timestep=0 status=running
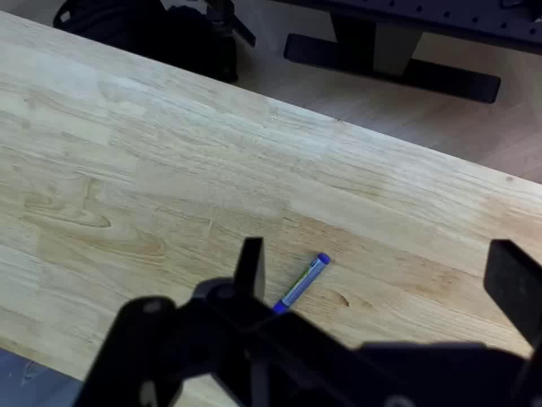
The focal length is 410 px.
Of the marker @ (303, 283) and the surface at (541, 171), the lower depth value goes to the marker @ (303, 283).
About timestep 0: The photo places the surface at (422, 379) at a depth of 3.3 in.
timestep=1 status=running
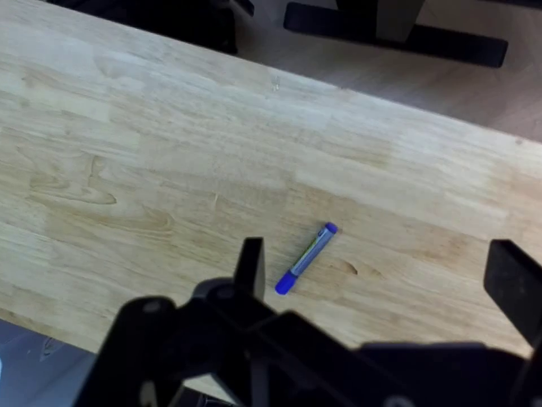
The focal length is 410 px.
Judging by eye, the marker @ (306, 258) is 22.5 in from the camera.
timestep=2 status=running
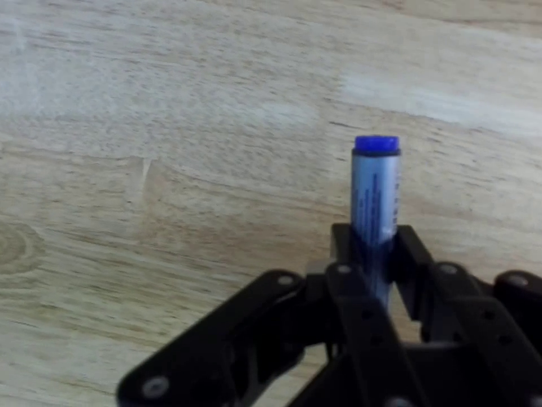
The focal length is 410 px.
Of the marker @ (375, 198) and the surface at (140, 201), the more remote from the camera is the surface at (140, 201).
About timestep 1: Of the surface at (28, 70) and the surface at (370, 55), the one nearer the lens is the surface at (28, 70).
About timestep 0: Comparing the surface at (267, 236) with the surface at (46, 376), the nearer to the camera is the surface at (267, 236).
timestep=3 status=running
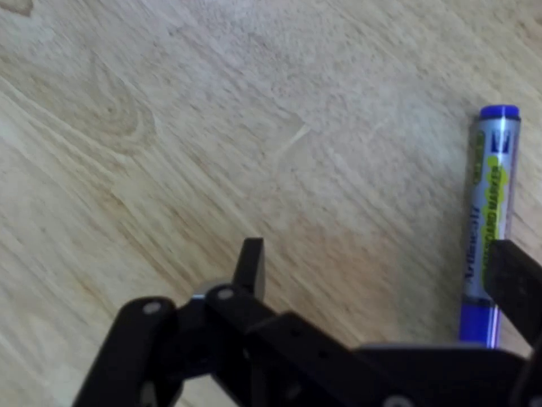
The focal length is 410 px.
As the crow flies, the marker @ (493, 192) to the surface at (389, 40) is 3.5 in.
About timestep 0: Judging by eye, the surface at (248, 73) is 58.6 in from the camera.
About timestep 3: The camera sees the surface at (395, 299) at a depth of 8.0 in.
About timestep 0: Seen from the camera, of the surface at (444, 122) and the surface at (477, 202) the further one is the surface at (444, 122).
